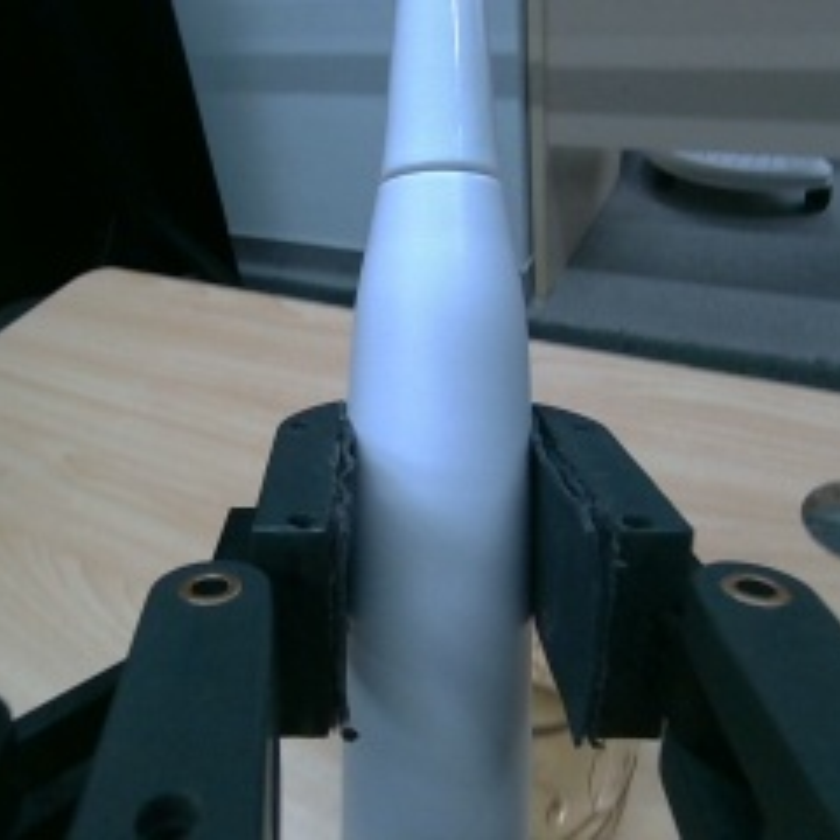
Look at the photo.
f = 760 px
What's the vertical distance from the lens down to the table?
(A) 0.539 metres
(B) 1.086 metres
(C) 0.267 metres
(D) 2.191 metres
C
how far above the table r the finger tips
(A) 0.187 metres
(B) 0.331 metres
A
